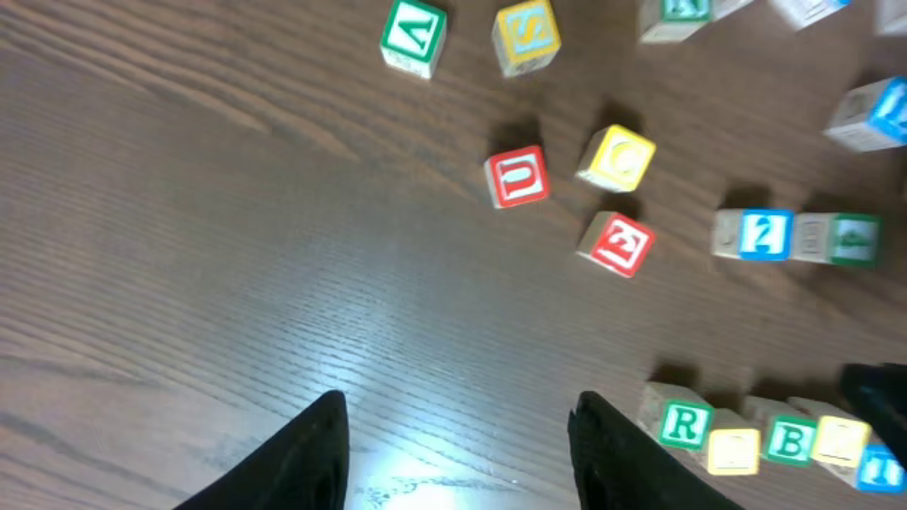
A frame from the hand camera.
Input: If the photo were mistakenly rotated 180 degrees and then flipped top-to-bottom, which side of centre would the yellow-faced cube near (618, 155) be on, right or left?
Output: Left
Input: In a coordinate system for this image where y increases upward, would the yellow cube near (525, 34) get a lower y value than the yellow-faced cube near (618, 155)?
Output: No
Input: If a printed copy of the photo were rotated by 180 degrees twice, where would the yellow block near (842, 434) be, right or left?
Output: Right
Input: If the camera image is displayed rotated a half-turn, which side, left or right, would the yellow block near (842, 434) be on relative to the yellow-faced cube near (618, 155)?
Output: Left
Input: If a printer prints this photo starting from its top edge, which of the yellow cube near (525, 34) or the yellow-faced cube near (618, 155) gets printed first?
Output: The yellow cube
